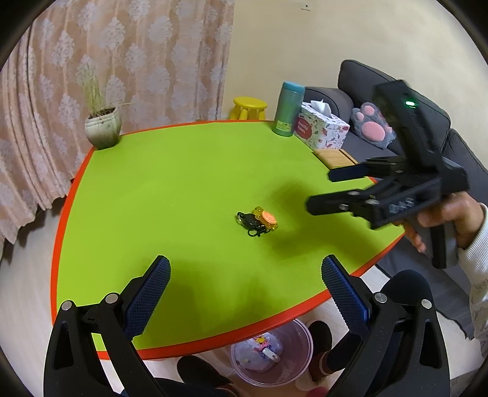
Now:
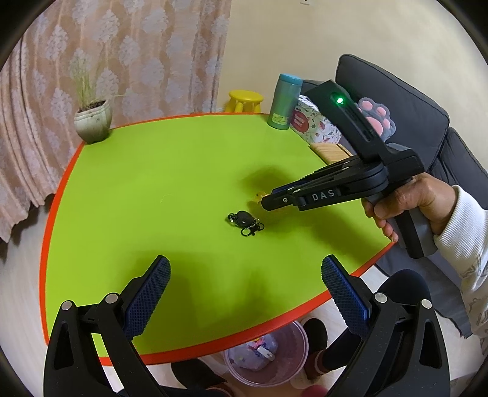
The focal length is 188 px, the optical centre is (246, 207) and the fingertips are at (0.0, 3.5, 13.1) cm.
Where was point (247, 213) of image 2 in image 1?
[254, 216]
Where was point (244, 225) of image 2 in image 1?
[251, 226]
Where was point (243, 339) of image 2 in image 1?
[242, 336]
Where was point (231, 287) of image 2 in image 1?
[233, 291]
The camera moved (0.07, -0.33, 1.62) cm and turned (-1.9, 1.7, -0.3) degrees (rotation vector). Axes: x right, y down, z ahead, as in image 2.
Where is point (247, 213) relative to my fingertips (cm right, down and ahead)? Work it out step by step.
In image 1: (254, 216)
Lens distortion: small
With the camera's turn undone = (254, 216) rotated by (1.9, -1.7, 0.3) degrees = (248, 210)
Parallax in y = 210 - 213 = -3 px, too small to triangulate
Depth by eye ~ 25.0 cm
Right of the camera = (x - centre x) * depth / focal length = (247 - 246) * 25.0 / 188 = 0.1 cm
Down from the camera = (y - centre y) * depth / focal length = (213 - 207) * 25.0 / 188 = 0.8 cm
Offset = (right, down, depth) - fingertips = (0.1, 0.8, 25.0) - (0.0, 3.5, 13.1) = (0.1, -2.7, 11.9) cm
Would closing now pinch that exact spot? no
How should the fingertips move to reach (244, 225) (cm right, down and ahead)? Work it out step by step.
In image 1: (251, 226)
Lens distortion: small
With the camera's turn undone = (251, 226) rotated by (1.9, -1.7, 0.3) degrees = (245, 220)
Parallax in y = 220 - 225 = -5 px, too small to triangulate
Depth by eye ~ 24.3 cm
Right of the camera = (x - centre x) * depth / focal length = (244 - 246) * 24.3 / 188 = -0.3 cm
Down from the camera = (y - centre y) * depth / focal length = (225 - 207) * 24.3 / 188 = 2.3 cm
Offset = (right, down, depth) - fingertips = (-0.3, 2.3, 24.3) - (0.0, 3.5, 13.1) = (-0.3, -1.2, 11.2) cm
Would closing now pinch that exact spot? no
